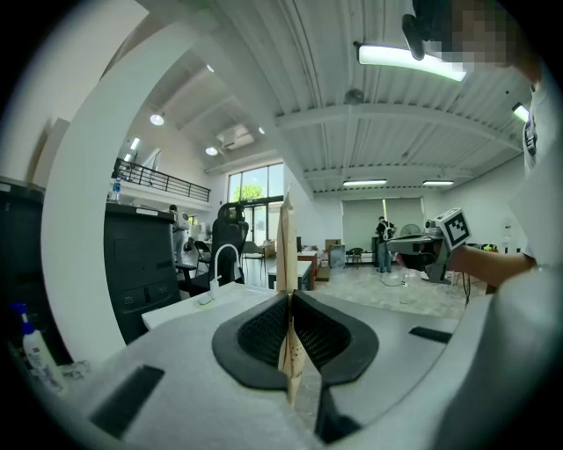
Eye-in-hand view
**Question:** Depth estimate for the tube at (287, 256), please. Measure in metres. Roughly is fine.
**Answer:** Roughly 0.11 metres.

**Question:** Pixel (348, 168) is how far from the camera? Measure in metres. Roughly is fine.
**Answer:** About 3.07 metres from the camera.

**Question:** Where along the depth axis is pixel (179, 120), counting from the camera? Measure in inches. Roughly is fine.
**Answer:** Approximately 143 inches.

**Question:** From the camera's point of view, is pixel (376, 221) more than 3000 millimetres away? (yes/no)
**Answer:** yes

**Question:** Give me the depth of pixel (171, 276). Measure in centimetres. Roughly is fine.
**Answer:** 69 centimetres, roughly.

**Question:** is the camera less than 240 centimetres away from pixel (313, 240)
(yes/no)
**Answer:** no

